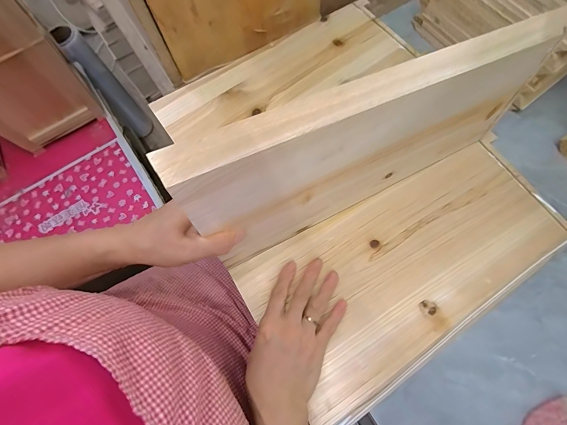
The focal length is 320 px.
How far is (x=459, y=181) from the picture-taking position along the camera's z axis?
1.484 feet

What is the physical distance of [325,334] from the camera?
37.4cm

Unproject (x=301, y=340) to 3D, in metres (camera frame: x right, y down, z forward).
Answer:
(0.022, 0.149, 0.365)

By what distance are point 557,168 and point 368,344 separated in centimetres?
40.7

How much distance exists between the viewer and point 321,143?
0.925ft

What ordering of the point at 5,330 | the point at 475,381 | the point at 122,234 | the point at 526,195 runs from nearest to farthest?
the point at 5,330 → the point at 122,234 → the point at 475,381 → the point at 526,195

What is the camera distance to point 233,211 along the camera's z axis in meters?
0.309

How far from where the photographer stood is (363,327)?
1.291ft

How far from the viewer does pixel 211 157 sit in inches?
9.40

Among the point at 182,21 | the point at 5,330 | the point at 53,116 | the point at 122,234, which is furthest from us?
the point at 53,116

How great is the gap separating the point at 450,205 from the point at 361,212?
12.7 centimetres

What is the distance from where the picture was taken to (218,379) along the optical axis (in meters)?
0.289

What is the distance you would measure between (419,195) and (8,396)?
45.7 centimetres

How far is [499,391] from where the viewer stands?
36.8 cm

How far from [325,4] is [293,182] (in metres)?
0.470

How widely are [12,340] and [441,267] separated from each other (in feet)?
1.416

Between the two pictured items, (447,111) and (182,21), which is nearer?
(447,111)

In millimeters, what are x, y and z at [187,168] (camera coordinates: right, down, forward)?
(-70, -32, 235)

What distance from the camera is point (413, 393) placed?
376 mm

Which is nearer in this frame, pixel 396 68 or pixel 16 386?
pixel 16 386

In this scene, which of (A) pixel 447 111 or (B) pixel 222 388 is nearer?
(B) pixel 222 388

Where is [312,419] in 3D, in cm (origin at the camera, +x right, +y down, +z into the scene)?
(3.4, 23.9, 36.1)

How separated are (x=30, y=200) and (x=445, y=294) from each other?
3.109 ft
